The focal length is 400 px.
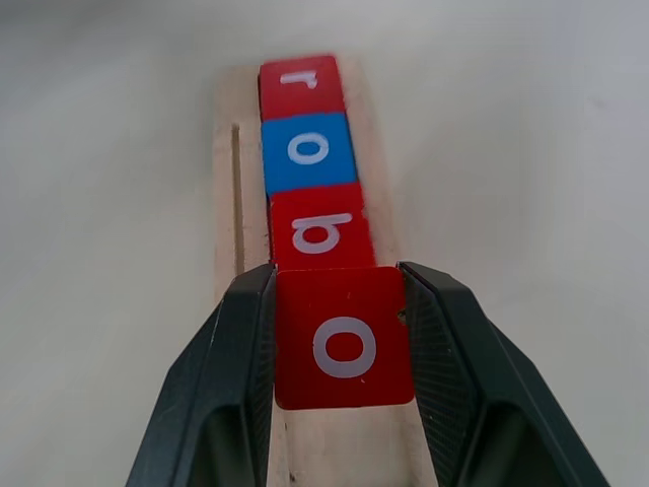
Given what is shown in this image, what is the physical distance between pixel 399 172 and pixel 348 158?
0.025 meters

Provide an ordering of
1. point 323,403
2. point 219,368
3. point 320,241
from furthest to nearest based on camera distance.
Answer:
point 320,241
point 323,403
point 219,368

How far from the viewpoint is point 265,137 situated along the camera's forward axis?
0.503 ft

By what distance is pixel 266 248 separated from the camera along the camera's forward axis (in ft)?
0.462

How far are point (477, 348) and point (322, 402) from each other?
0.042m

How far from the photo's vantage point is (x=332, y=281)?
94mm

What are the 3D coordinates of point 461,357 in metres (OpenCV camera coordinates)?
(0.023, 0.018, 0.063)

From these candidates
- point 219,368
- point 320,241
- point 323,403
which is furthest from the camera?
point 320,241

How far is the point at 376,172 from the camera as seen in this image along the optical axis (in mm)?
158

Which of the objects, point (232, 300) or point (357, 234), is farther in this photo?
point (357, 234)

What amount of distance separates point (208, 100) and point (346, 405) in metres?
0.144

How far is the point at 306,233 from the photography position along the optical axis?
13.4 centimetres

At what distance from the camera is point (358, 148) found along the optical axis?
6.41 inches

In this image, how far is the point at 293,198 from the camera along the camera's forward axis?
14.0 cm

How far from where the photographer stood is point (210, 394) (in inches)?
2.34

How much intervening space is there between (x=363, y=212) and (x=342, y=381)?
0.063 m

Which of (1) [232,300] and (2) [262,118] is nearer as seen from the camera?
(1) [232,300]

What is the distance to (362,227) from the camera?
13.4 centimetres

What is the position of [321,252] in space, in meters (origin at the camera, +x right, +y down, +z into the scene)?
(0.001, 0.003, 0.130)

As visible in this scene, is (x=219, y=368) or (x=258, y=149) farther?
(x=258, y=149)

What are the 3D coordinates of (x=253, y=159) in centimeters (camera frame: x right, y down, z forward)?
(-2.6, -3.3, 15.8)

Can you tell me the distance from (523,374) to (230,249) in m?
0.104
